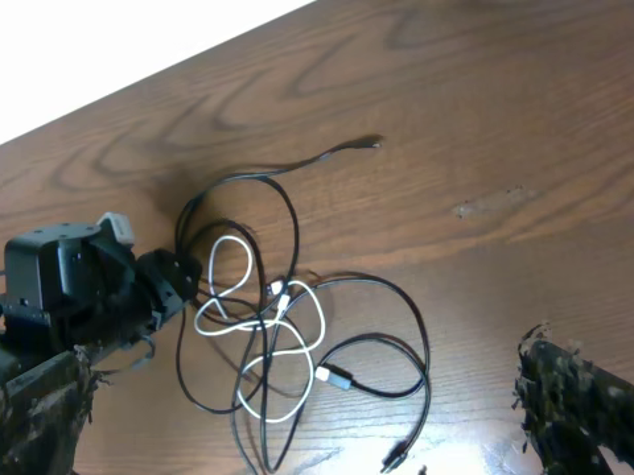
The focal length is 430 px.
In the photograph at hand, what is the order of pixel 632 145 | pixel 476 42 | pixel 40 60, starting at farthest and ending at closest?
pixel 40 60
pixel 476 42
pixel 632 145

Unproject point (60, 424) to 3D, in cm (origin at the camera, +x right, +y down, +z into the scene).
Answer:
(-5.1, 3.7, 8.2)

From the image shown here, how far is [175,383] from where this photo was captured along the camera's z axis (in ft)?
1.79

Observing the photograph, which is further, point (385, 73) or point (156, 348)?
point (156, 348)

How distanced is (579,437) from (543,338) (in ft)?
1.32

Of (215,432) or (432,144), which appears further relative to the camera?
(215,432)

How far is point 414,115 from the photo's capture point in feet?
1.61

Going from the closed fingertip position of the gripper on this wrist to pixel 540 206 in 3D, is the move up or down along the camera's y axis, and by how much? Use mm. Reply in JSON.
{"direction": "up", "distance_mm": 66}

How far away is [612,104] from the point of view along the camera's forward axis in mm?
435

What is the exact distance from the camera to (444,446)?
0.45 meters

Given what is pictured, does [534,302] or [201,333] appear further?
[201,333]

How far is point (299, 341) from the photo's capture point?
503 millimetres

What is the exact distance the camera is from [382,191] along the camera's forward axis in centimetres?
49.2

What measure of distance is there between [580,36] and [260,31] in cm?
36.6

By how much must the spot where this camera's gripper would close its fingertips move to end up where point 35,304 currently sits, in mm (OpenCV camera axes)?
(-206, 16, 214)

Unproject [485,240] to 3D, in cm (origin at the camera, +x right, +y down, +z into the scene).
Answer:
(17.5, 0.3, 45.7)

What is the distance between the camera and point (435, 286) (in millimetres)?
467

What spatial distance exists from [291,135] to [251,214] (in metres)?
0.11

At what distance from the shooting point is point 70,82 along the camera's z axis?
0.57m

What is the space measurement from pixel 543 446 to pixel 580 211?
413mm

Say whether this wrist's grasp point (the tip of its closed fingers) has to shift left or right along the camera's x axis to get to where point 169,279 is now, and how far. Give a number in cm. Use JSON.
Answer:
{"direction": "left", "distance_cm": 14.5}

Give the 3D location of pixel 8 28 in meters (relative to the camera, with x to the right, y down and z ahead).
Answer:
(-0.347, -0.236, 0.458)

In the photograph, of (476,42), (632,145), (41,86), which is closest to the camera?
(632,145)

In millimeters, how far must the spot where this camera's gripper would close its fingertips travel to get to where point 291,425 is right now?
444

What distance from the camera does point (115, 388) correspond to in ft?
1.87

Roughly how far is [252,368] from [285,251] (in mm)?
148

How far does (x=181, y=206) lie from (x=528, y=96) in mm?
431
